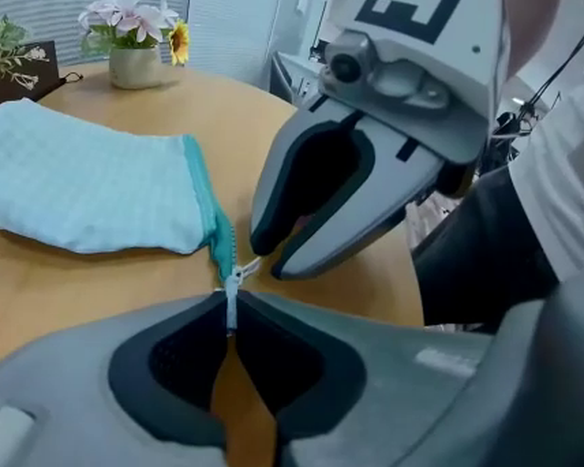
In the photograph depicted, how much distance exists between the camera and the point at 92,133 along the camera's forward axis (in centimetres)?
10.4

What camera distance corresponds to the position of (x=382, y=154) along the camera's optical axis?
10.0 centimetres

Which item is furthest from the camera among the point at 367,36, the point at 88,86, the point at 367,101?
the point at 88,86

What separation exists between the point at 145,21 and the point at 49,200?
346 millimetres

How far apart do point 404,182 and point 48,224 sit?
0.187 meters

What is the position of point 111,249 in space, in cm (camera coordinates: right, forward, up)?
(-10.1, 9.0, -1.4)

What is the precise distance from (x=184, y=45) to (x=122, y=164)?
361 mm

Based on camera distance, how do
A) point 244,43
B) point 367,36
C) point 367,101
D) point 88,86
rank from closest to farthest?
1. point 367,36
2. point 367,101
3. point 88,86
4. point 244,43

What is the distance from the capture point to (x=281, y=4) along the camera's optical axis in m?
1.174

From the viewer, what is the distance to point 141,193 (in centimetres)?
11.7

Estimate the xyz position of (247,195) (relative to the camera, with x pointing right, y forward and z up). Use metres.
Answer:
(-0.040, 0.183, 0.034)

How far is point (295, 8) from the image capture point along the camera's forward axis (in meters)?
1.389

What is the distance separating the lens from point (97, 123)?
6.34 inches

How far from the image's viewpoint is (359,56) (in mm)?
84

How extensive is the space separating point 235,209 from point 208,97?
30.1 centimetres

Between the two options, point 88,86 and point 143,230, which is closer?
point 143,230

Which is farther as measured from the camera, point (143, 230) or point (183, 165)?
point (183, 165)

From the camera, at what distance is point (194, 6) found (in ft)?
1.868

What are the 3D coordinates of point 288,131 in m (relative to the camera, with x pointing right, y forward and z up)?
(0.000, 0.132, 0.069)

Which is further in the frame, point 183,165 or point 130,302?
point 183,165

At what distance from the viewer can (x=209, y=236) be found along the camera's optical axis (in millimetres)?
130

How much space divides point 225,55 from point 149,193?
4.950ft

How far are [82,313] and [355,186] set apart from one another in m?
0.163
